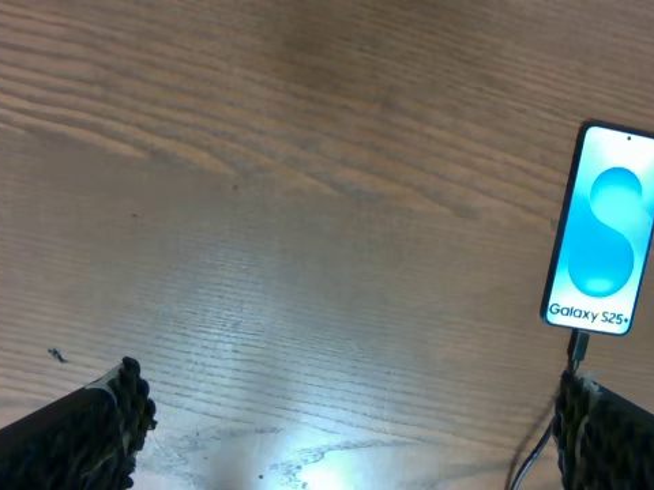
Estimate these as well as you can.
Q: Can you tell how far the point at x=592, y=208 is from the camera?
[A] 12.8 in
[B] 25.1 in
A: A
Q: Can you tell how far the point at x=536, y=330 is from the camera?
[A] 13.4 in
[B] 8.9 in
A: A
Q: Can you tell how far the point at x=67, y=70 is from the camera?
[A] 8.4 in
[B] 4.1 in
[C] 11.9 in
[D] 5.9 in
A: C
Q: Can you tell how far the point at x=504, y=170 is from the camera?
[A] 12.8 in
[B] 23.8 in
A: A
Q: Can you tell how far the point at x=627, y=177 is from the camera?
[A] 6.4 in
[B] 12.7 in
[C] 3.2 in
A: B
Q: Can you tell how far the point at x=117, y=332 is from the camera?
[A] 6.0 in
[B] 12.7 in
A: B
